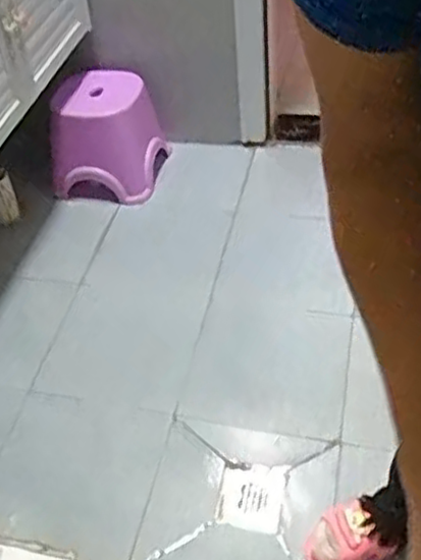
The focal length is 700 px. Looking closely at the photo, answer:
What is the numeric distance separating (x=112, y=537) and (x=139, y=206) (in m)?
0.927

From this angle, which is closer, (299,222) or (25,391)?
(25,391)

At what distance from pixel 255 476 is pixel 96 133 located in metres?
0.975

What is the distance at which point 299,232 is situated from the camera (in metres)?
1.668

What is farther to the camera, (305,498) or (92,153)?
(92,153)

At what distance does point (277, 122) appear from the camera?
6.538ft

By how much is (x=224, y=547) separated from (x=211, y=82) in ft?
4.499

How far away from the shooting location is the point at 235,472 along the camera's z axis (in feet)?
4.132

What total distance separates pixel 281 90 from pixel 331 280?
0.745 metres

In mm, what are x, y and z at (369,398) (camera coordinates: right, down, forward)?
(286, 213, 1317)

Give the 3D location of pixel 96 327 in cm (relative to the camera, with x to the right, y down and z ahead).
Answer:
(-26.4, 10.8, 160.5)

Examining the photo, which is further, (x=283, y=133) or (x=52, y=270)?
(x=283, y=133)

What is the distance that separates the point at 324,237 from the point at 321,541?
0.763 m

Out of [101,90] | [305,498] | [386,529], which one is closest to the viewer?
[386,529]

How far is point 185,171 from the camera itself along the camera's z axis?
1999 millimetres

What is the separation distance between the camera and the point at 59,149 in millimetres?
1725

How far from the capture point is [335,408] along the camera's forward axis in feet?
4.499

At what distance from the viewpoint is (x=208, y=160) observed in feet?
6.717

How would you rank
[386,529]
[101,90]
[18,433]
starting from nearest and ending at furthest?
1. [386,529]
2. [18,433]
3. [101,90]

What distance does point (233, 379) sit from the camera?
4.732ft

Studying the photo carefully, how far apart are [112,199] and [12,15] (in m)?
0.544

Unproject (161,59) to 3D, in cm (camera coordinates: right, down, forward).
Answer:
(-14.0, -63.0, 196.8)

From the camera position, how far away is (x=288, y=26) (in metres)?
1.917
